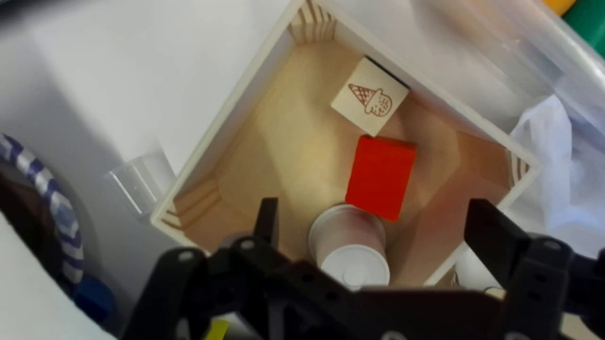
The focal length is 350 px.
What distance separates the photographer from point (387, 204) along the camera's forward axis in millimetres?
199

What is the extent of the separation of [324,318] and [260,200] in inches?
6.22

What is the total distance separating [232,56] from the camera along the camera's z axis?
21.5cm

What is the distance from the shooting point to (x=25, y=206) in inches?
9.18

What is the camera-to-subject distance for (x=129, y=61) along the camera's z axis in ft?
0.720

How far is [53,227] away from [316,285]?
22.9 centimetres

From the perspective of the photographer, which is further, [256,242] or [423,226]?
[423,226]

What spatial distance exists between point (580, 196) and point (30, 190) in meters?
0.355

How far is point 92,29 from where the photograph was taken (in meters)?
0.216

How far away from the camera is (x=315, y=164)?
22.4 centimetres

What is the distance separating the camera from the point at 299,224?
23.3 cm

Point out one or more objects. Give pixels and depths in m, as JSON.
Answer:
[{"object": "wooden box", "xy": [293, 131], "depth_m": 0.220}]

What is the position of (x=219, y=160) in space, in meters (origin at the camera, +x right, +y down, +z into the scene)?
(-0.055, -0.007, 0.224)

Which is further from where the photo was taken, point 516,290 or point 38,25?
point 38,25

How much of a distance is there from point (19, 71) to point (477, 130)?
281 mm

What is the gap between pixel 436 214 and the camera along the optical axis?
0.207m

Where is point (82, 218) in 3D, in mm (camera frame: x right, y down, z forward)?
(-157, 34, 246)

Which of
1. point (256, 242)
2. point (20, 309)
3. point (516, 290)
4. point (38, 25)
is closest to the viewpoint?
point (516, 290)
